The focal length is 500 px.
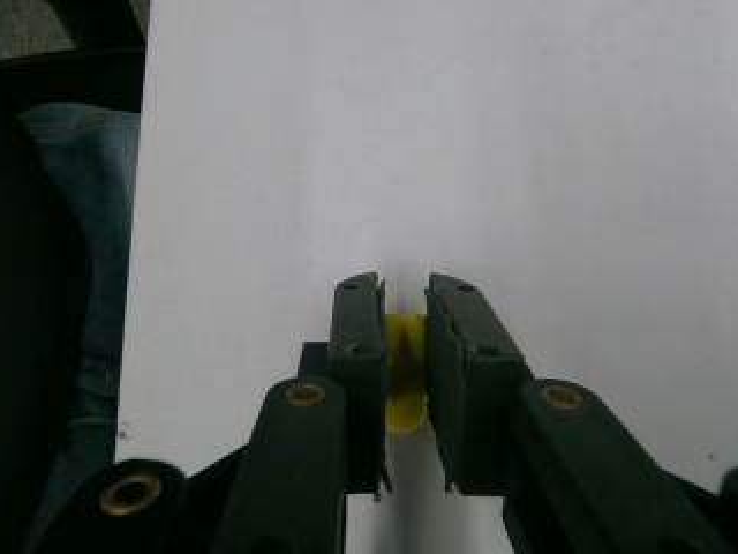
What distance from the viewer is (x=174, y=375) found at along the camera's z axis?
4.62 inches

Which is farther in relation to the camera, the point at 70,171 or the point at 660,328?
the point at 70,171

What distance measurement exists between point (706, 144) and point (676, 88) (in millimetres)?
16

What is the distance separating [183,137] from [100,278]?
0.119m

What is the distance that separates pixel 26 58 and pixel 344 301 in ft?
1.313

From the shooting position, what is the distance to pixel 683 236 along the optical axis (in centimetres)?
11.8

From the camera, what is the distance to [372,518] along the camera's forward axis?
0.358 ft

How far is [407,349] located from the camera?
3.54 inches

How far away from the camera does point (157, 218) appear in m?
0.126

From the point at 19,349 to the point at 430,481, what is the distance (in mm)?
159

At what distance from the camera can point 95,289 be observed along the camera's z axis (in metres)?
0.216

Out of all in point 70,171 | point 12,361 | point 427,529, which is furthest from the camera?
point 70,171

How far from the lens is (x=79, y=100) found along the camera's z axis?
0.347 metres

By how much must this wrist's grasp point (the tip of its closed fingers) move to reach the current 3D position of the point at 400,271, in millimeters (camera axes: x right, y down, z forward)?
(2, -8, 7)

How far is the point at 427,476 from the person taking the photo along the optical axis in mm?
110

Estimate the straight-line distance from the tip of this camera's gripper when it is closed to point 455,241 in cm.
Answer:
2.3

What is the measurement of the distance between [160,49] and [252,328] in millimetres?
82

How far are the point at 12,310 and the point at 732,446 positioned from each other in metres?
0.223

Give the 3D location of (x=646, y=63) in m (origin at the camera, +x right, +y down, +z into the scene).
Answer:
(0.069, -0.053, 0.127)

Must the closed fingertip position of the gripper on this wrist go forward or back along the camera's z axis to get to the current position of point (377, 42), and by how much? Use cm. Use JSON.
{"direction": "forward", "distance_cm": 2.0}

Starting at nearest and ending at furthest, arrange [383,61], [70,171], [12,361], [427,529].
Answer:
[427,529] → [383,61] → [12,361] → [70,171]

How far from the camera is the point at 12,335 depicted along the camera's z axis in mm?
178

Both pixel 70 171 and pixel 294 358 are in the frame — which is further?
pixel 70 171

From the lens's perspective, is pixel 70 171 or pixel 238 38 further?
pixel 70 171

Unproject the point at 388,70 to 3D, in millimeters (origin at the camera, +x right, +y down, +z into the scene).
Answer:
(5, -54, 130)

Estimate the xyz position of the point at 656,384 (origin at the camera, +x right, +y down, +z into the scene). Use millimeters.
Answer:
(63, 24, 112)

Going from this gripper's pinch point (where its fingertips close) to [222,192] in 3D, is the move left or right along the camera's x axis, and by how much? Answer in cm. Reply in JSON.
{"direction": "left", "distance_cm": 4.2}
